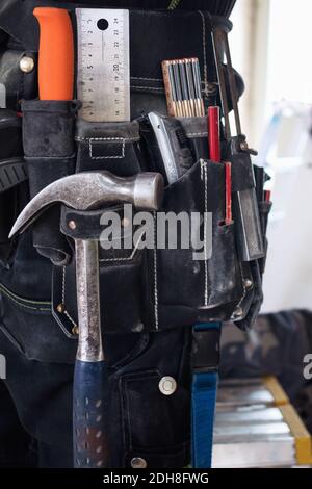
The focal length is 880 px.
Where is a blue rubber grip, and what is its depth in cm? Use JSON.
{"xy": [91, 415], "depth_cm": 75.2}
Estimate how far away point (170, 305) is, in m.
0.807
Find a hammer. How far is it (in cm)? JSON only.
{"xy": [88, 298], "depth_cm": 75.2}
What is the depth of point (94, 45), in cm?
79.0
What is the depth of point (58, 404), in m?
0.868
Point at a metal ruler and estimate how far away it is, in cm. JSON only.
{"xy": [103, 63], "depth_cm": 79.3}
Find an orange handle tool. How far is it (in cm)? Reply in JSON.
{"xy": [55, 54], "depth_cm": 76.2}
